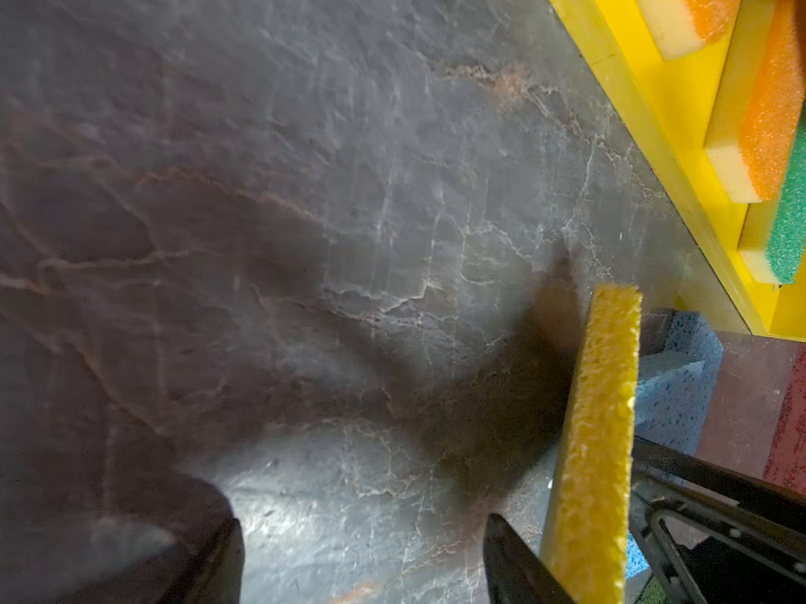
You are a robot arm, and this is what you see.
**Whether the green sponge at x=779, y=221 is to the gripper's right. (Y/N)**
Y

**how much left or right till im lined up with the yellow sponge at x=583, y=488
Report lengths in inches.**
right: 2.4 inches

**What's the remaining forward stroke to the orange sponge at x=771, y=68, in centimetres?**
16.6 centimetres

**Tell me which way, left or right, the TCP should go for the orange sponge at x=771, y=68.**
right

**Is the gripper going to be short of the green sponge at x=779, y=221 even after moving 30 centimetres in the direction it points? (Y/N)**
N

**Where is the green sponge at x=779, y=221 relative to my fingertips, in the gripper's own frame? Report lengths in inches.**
right: 11.3 inches, up: 1.1 inches, forward: 7.7 inches

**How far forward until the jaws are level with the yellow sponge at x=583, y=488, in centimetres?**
1.0 centimetres

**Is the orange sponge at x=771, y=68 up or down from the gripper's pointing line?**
up

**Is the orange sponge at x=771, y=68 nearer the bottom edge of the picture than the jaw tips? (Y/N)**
N

